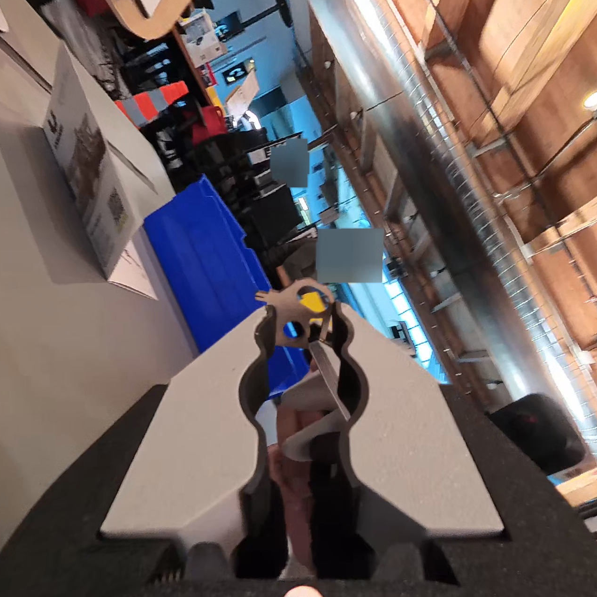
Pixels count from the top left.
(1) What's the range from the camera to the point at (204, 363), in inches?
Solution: 4.0 in
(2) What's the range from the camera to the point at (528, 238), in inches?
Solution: 163.9 in
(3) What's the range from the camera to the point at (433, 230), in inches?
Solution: 180.2 in
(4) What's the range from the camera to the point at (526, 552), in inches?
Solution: 2.1 in
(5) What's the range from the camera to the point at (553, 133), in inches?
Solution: 141.7 in
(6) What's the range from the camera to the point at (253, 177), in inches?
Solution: 132.6 in
